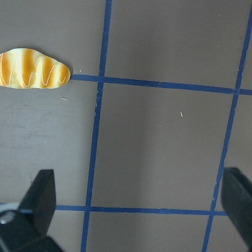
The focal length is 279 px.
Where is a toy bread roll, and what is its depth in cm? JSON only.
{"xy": [24, 69], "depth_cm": 41.2}
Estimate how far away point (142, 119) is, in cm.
48.2
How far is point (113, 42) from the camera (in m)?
0.449
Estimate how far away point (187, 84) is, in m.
0.475
